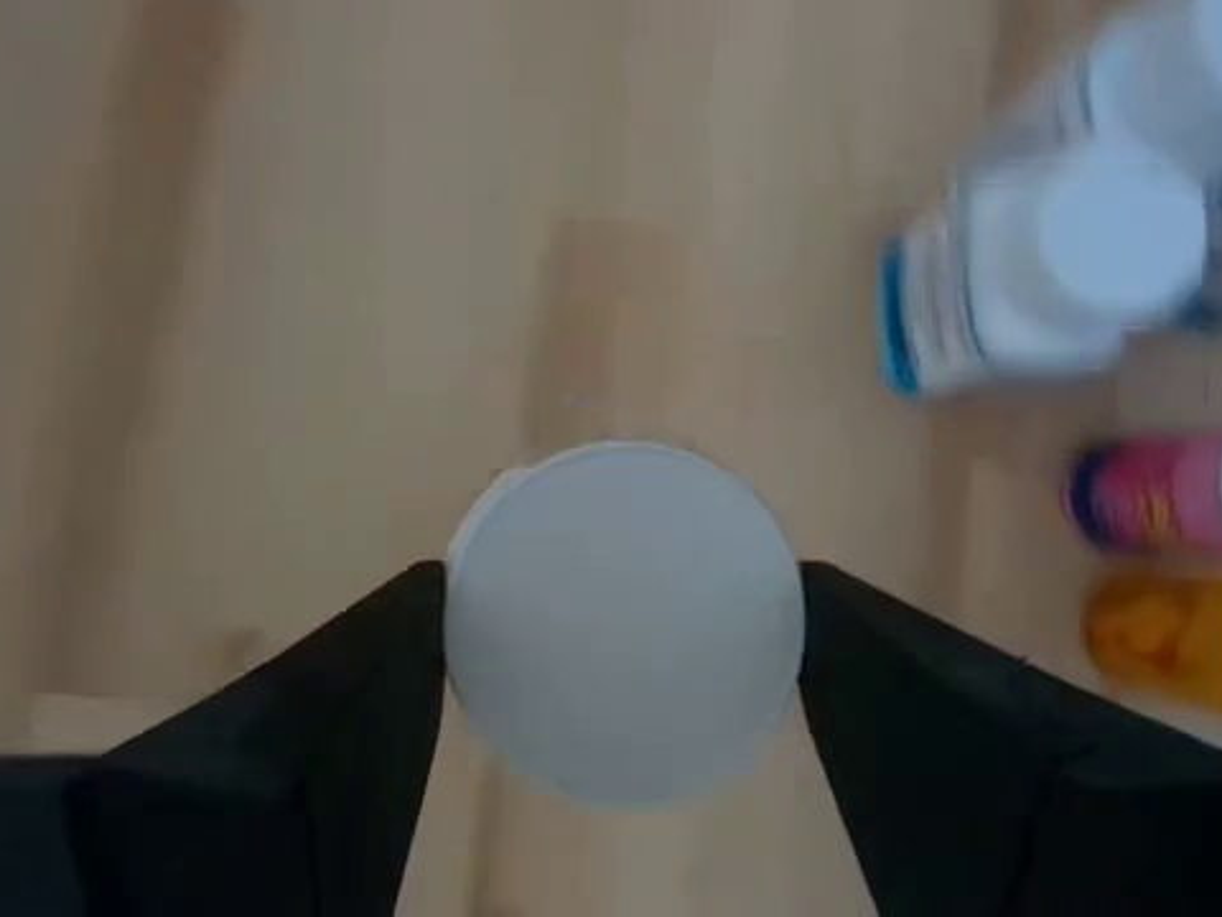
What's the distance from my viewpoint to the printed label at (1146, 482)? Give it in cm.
23.1 cm.
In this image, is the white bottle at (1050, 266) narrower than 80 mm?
Yep.
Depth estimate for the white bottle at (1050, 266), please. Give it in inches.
7.1 in.
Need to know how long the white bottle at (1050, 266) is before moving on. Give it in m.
0.086 m.
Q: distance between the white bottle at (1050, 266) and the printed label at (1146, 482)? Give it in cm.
9.1 cm.
